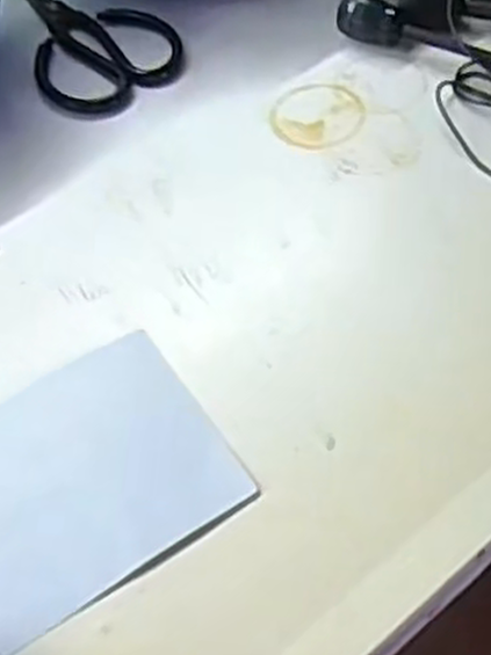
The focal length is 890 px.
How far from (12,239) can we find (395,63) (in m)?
0.26

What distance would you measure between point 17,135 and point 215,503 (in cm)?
29.6

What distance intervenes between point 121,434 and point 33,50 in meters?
0.31

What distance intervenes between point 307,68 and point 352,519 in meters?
0.31

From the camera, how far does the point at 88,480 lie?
419 mm

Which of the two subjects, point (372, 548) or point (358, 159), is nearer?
point (372, 548)

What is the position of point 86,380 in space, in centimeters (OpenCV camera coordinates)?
(-7.9, 2.7, 45.5)

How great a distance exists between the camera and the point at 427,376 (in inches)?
16.86

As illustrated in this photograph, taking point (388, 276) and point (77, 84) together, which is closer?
point (388, 276)

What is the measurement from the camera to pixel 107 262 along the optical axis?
50.1 centimetres

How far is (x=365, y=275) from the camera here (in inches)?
18.74

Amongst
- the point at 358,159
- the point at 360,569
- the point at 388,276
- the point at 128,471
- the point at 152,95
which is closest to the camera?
the point at 360,569

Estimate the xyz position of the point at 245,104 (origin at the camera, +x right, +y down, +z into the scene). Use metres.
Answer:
(0.001, -0.139, 0.565)

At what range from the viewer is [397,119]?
53.7 cm

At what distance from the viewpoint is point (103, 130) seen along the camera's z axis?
57.2cm

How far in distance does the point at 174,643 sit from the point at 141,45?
391mm

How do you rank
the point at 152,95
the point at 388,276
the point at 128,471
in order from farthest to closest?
the point at 152,95
the point at 388,276
the point at 128,471

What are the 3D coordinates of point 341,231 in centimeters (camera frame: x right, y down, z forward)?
(5.4, -5.3, 49.6)

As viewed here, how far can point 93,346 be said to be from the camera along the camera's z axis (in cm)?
47.1

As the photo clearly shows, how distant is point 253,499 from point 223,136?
0.794 feet

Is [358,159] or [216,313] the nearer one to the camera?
[216,313]

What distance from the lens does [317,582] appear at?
0.38 metres

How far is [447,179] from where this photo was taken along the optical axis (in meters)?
0.50
